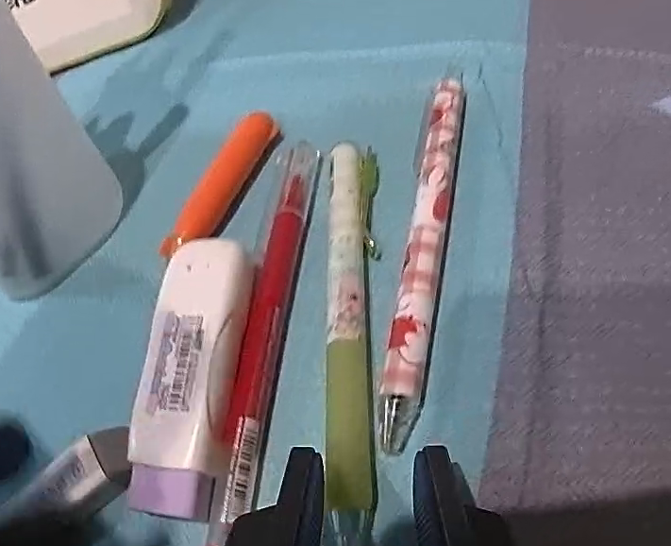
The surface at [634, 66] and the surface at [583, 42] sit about 24 millimeters from each other.
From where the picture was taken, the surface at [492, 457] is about 127 millimeters away.
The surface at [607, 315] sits 140 millimeters from the camera.
